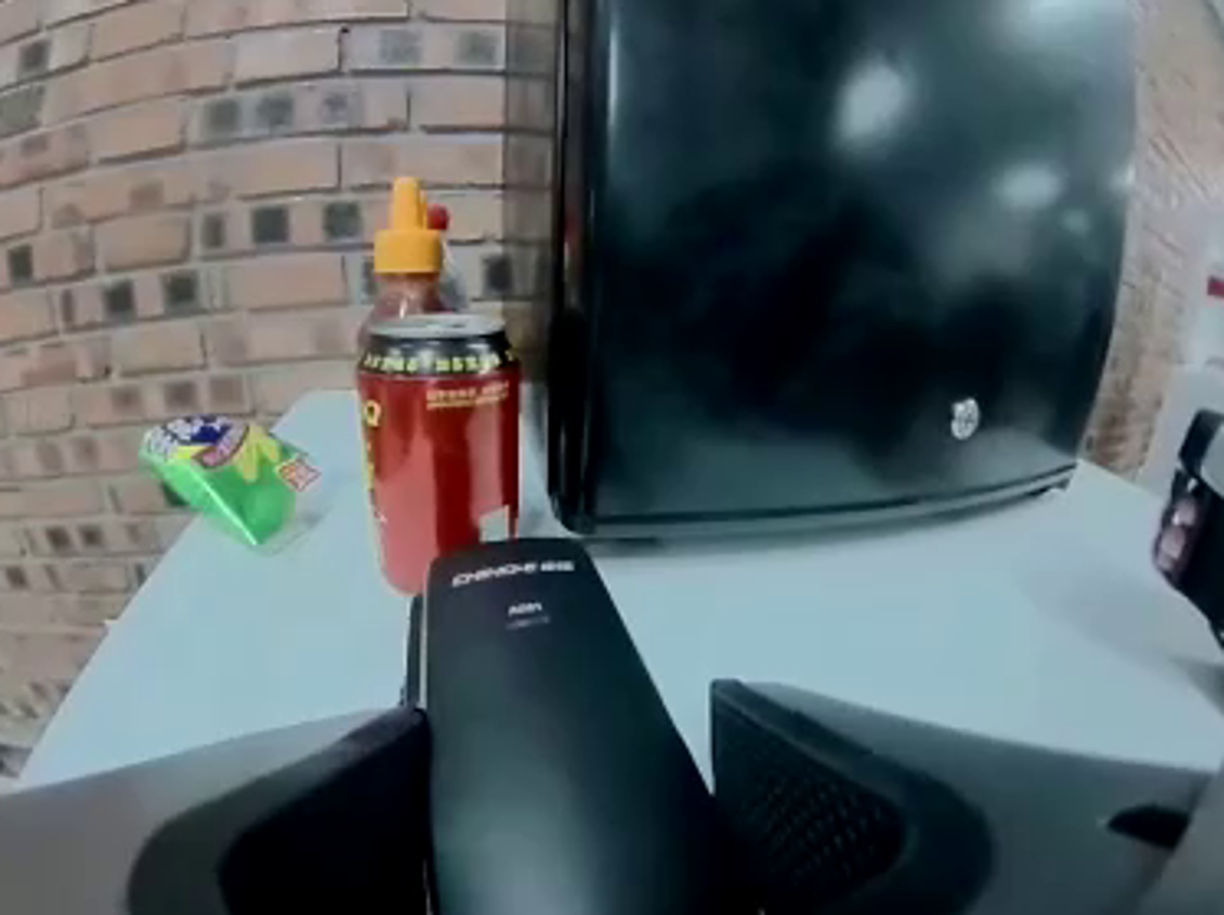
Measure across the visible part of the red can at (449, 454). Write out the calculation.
True size ≈ 6.1 cm
Edge pixels: (365, 454), (516, 454)
Size in pixels = 516 − 365 = 151 px
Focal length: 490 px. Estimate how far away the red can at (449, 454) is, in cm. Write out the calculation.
Depth = focal length × true size ÷ size in pixels = 490 × 6.1 ÷ 151 = 19.8 cm
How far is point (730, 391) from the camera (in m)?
0.204
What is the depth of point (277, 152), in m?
0.425
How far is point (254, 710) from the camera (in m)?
0.151
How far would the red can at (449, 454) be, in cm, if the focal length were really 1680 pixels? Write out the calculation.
Depth = focal length × true size ÷ size in pixels = 1680 × 6.1 ÷ 151 = 67.9 cm
